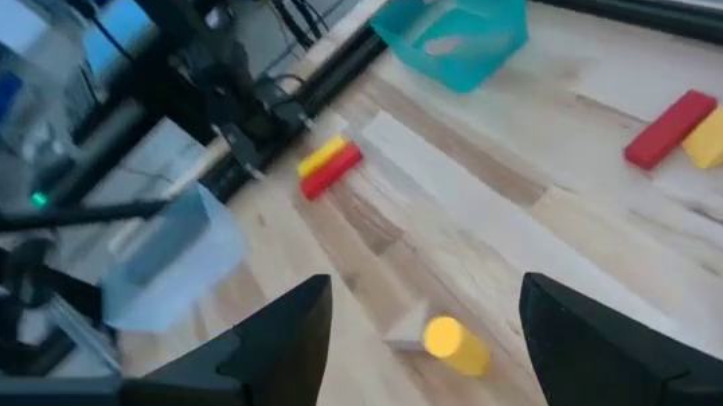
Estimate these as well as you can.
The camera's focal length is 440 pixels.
How far are the point at <481, 296> and the point at <218, 308> from each other (cm)? Answer: 34.3 centimetres.
Compute the depth of the point at <86, 266> in camera coordinates. Answer in cm. Answer: 64.8 centimetres.
What's the depth of the point at <711, 39> in this frame (cm)? Answer: 38.2 centimetres.
How far into the scene is the point at <481, 296>, counting from the camera (cm)? Answer: 37.4 centimetres.
Please report the distance between the lens and the point at <218, 308>. Answer in cm. Answer: 55.8 centimetres.
From the camera's point of view, which is nearer: the point at <51, 221> or the point at <137, 109>? Answer: The point at <51, 221>.
Estimate the distance between the camera and the point at <198, 233>. Answer in cm. Answer: 65.7 centimetres.
Please estimate how far the point at <51, 221> lies from the point at <137, 109>. Answer in cm. Answer: 42.9 centimetres.
